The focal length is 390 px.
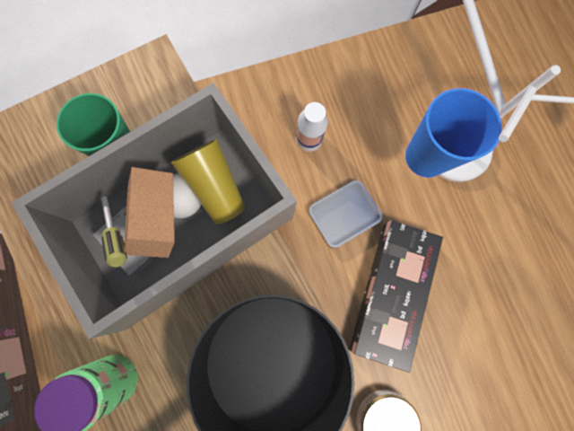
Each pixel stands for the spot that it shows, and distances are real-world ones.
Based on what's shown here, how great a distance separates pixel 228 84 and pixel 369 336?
463mm

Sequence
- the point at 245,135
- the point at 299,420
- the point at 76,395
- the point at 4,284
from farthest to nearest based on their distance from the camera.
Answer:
the point at 4,284 > the point at 299,420 > the point at 245,135 > the point at 76,395

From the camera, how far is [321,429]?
49.4 cm

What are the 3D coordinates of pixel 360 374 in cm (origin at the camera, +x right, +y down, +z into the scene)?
(10.9, 23.6, 57.2)

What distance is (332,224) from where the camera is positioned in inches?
24.09

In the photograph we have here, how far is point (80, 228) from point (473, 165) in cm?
63.4

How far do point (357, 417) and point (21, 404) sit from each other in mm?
840

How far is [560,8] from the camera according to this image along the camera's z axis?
27.84 inches

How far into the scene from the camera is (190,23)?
158.5 centimetres

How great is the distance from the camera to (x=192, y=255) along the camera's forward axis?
59.5 centimetres

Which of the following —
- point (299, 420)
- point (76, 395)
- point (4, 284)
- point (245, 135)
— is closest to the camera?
point (76, 395)

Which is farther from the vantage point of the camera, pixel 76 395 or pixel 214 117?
pixel 214 117

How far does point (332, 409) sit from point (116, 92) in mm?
594

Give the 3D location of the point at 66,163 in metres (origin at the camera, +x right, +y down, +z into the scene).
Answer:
(-0.355, -0.083, 0.620)

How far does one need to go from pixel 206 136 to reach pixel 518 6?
2.018 ft

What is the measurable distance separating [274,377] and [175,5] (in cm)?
158.0

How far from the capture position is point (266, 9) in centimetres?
160.9

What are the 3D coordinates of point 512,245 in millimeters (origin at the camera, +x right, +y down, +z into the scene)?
(362, 48, 618)

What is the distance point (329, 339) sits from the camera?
57.6cm

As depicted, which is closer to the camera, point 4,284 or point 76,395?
point 76,395

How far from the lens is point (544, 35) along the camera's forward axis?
0.695m

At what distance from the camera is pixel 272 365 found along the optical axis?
22.29 inches
